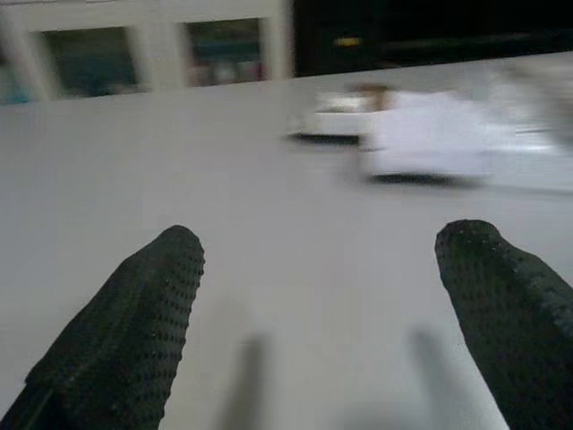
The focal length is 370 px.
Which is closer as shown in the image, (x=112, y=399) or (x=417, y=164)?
(x=112, y=399)

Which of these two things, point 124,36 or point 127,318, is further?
point 124,36

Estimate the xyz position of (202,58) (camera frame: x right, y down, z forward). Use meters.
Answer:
(-0.249, -0.448, 1.040)

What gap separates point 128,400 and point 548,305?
7.2cm

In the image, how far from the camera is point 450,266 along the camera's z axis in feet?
0.31

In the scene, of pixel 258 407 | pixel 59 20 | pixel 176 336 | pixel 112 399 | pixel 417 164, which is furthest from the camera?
pixel 59 20

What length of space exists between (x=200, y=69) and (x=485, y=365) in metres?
1.12

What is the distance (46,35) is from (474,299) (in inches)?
46.94

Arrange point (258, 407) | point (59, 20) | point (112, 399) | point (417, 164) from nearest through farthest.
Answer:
point (112, 399) < point (258, 407) < point (417, 164) < point (59, 20)

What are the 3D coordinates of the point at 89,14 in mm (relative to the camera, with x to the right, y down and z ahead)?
(-513, -512, 925)

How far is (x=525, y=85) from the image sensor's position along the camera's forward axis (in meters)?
0.39

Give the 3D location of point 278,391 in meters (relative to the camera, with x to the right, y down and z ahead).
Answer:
(-0.005, 0.080, 0.163)

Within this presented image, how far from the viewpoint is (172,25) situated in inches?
38.20

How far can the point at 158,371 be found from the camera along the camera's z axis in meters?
0.07

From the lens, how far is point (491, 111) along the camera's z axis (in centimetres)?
38.6

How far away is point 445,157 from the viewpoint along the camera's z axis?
1.013ft

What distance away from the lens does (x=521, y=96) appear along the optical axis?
0.38 metres

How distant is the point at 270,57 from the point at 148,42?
13.38 inches

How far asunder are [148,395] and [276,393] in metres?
0.11

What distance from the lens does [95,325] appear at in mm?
61

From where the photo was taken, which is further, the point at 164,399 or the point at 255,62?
the point at 255,62

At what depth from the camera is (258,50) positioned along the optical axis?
3.459 feet

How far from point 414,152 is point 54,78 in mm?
1048
